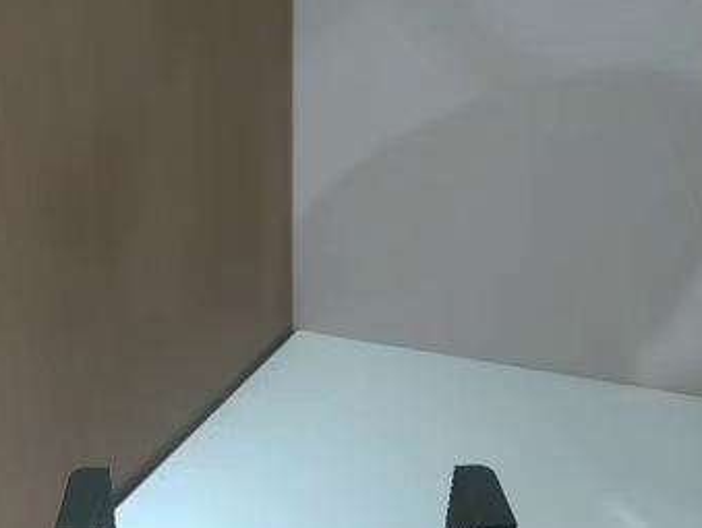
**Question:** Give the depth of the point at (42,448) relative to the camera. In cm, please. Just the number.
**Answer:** 43.5

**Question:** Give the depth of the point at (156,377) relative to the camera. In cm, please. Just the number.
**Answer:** 54.9

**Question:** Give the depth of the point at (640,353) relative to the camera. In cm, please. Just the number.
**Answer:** 71.0

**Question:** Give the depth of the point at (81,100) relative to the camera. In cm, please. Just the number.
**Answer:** 43.4

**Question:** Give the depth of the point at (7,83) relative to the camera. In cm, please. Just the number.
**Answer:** 37.8

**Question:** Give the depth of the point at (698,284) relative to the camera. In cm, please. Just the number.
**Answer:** 67.9

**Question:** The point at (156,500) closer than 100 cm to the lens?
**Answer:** yes

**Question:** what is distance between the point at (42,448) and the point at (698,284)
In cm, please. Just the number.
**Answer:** 51.5

